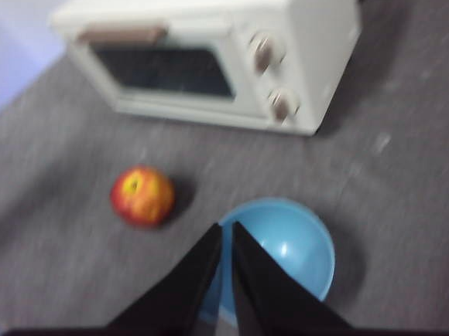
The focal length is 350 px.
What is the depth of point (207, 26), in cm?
36.1
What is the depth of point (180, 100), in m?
0.507
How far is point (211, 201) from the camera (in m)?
0.442
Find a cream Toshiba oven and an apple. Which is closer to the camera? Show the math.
Cream Toshiba oven: pixel (240, 45), depth ~ 36.0 cm
Apple: pixel (142, 192), depth ~ 40.8 cm
Compare the depths: 36.0 < 40.8
Closer to the camera: cream Toshiba oven
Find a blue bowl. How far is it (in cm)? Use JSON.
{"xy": [289, 231], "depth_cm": 35.1}
